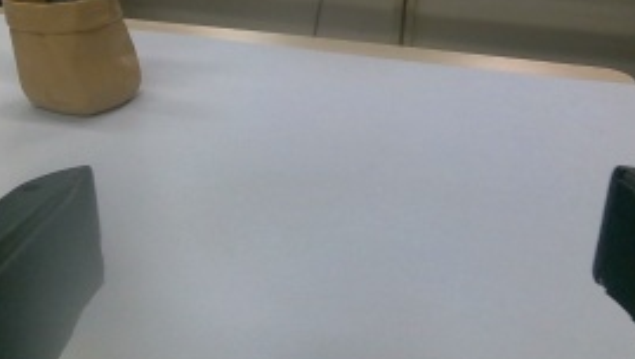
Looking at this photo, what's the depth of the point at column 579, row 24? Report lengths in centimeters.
135.9 centimeters.
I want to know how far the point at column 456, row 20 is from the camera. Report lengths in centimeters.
145.3 centimeters.
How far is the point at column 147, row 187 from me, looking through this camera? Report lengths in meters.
0.280 meters.
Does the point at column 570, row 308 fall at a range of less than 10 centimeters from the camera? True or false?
False.
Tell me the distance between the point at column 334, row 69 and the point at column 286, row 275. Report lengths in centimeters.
25.0 centimeters.
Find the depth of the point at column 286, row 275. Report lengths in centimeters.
22.7 centimeters.
